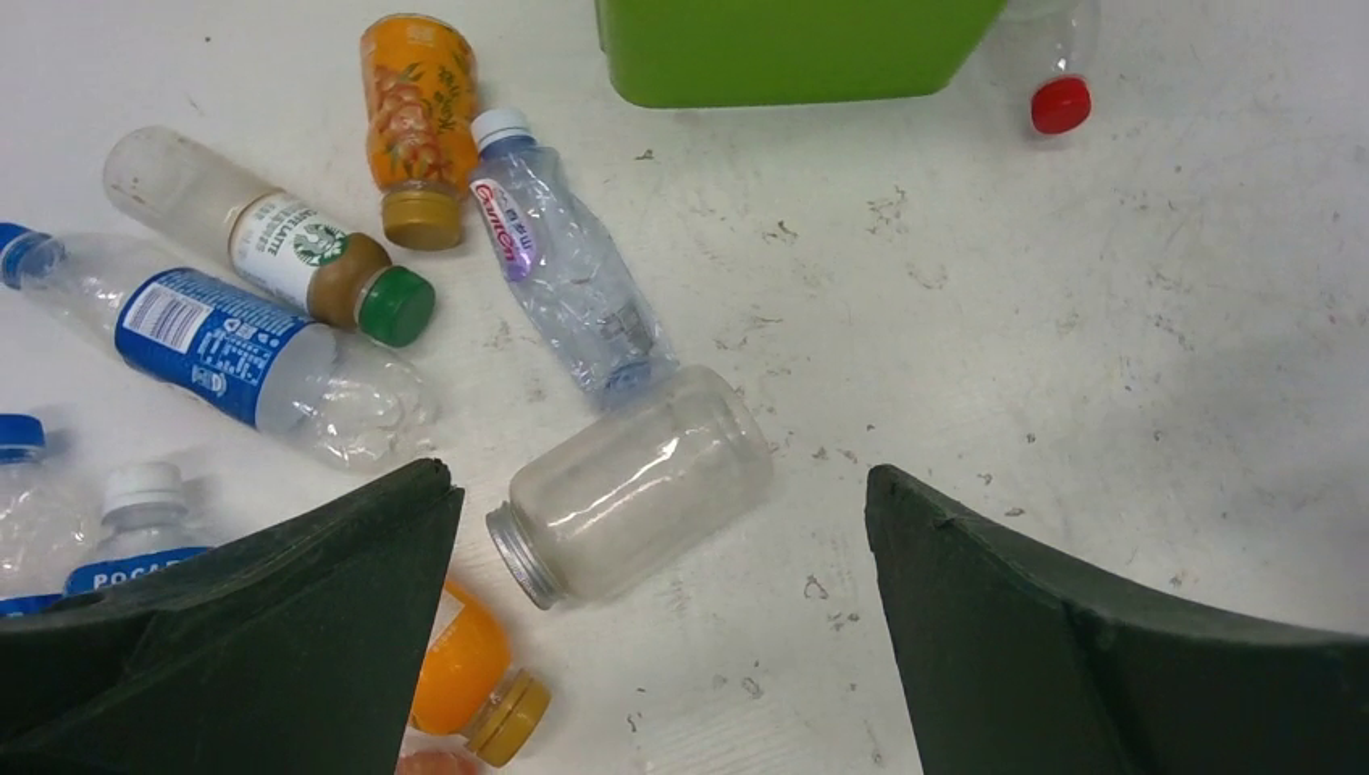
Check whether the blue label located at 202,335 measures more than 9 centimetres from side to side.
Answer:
No
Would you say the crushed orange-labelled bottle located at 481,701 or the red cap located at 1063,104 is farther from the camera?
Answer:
red cap
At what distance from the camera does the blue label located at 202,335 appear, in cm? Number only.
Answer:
32.4
